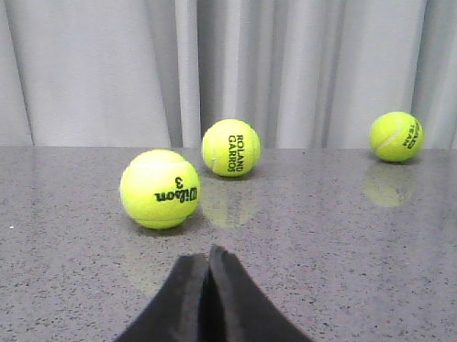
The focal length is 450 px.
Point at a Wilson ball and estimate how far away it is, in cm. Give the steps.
Pixel: (160, 182)
Opposite edges: (131, 217), (187, 161)
Apparent size = √((187 - 131)² + (217 - 161)²) = 79 px
Real size ≈ 6.5 cm
Distance = focal length · real size / apparent size = 450 · 6.5 / 79 = 37.0 cm
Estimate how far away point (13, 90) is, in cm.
61.5
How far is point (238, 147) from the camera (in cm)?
49.5
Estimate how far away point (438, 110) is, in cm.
66.1
